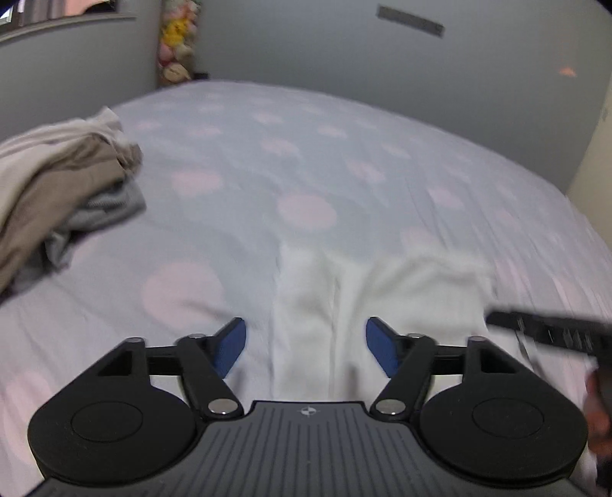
more remote of pixel x=111, y=367 and pixel x=424, y=268: Pixel x=424, y=268
pixel x=196, y=259 range from camera: 24.1 cm
pixel x=264, y=340 depth from viewpoint: 19.5 cm
pixel x=275, y=62 or pixel x=340, y=174 farther away: Pixel x=275, y=62
pixel x=496, y=90 camera depth: 137.4 cm
